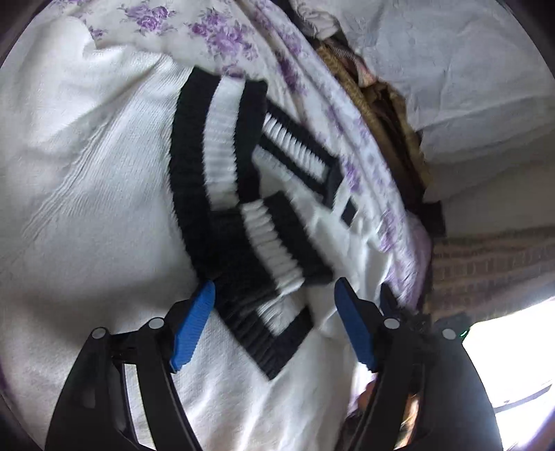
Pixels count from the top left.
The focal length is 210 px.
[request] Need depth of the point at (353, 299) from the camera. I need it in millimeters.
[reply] ~93 millimeters
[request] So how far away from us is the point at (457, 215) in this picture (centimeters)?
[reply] ~64.6 centimeters
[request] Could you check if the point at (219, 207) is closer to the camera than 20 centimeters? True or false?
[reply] True
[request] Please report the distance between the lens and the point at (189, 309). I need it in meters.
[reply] ~0.083 meters
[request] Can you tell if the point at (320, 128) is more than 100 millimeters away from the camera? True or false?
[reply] True
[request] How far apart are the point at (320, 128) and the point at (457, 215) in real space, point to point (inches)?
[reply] ~32.3 inches
